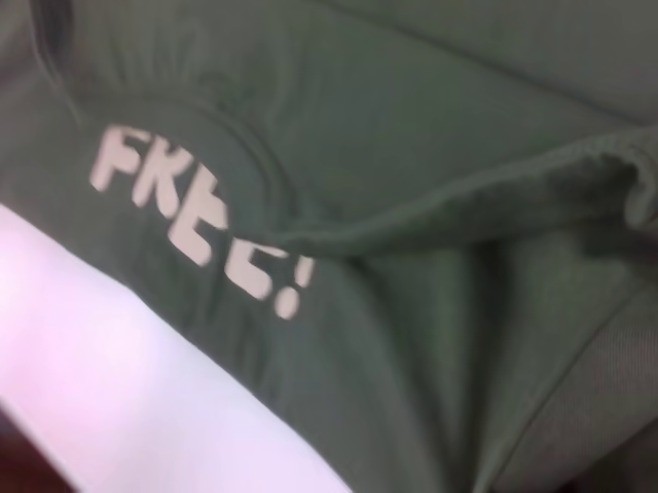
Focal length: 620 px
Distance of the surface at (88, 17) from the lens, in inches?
About 15.0 in.
